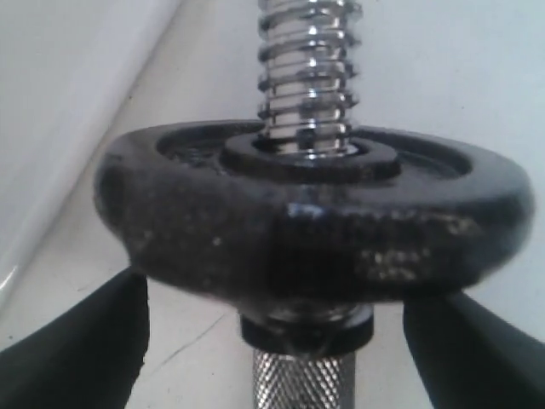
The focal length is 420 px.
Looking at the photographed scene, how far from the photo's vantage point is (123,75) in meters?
0.137

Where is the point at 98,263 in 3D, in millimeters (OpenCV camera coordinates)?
(-56, 25, 137)

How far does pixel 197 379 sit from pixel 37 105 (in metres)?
0.105

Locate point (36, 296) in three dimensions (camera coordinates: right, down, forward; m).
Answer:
(-0.076, 0.036, 0.136)

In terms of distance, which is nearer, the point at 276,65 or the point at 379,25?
the point at 276,65

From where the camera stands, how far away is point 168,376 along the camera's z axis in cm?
14.2

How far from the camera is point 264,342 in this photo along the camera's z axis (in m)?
0.089

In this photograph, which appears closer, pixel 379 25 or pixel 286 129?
pixel 286 129

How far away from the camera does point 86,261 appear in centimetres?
13.7

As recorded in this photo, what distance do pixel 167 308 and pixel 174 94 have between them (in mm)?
71

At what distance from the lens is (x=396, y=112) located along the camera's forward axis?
0.484ft

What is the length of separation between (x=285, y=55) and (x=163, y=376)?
0.367 feet

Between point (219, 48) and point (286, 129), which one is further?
point (219, 48)

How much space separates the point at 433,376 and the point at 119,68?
0.124 m

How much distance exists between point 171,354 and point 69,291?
3.9cm

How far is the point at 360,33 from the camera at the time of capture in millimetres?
145

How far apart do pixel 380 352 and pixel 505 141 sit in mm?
88

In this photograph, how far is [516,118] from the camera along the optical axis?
0.498 feet

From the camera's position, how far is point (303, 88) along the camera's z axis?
0.307ft

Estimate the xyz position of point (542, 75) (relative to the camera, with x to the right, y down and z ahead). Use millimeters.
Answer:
(97, -40, 152)

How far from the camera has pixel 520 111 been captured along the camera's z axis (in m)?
0.152
